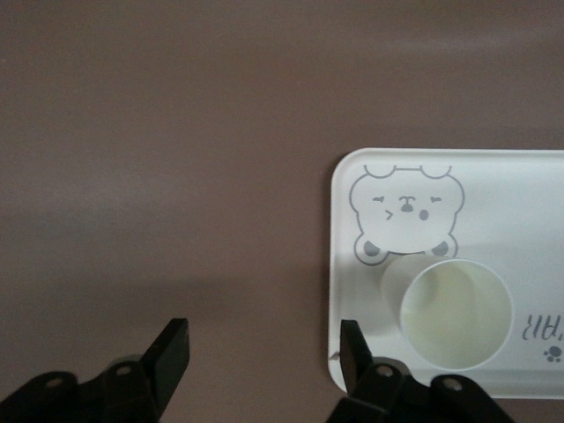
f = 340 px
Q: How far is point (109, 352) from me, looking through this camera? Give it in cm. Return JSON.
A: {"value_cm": 31.4}
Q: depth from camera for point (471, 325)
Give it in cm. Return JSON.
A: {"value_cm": 27.6}
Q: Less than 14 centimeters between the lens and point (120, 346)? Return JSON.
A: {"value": false}
